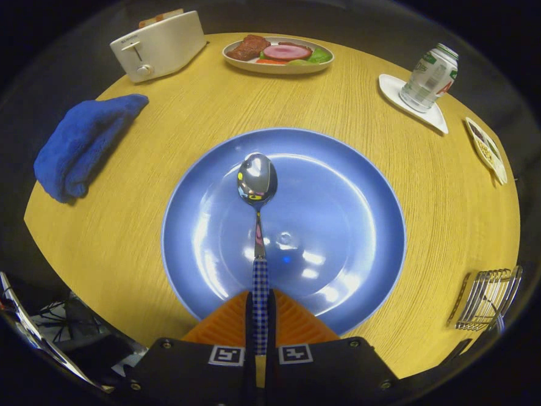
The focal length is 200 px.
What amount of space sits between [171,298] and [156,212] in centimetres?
9.9

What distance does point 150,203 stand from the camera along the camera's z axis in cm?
18.2

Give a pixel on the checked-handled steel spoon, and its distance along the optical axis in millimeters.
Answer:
(258,232), 161 millimeters

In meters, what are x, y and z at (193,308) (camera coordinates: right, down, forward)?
(-0.058, 0.091, 0.123)

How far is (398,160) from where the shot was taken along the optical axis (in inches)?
8.02

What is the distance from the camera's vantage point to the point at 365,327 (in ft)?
0.461

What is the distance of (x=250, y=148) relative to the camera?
17.7 cm

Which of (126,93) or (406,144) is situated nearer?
(406,144)

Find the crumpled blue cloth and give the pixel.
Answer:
(80, 142)

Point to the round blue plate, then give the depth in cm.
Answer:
(355, 188), 17.8 cm

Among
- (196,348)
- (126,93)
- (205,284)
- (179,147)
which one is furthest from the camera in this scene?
(126,93)

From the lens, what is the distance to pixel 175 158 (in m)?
0.199

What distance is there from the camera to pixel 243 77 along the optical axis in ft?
0.825

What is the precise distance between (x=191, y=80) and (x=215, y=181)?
0.786 ft

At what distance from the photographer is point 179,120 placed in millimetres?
220

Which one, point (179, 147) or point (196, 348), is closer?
point (196, 348)

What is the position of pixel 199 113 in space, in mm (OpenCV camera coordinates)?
(-90, -133, 223)

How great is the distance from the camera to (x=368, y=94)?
0.807 ft

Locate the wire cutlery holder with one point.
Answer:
[487, 298]

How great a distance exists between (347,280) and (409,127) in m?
0.264

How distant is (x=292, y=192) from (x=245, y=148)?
63 mm
